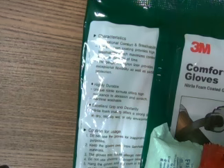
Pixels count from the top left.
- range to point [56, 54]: 17.8 centimetres
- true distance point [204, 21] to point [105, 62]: 8.6 centimetres
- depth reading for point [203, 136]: 17.1 centimetres
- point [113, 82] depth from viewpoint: 16.6 centimetres
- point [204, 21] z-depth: 17.6 centimetres
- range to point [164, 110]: 17.0 centimetres
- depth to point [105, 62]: 16.6 centimetres
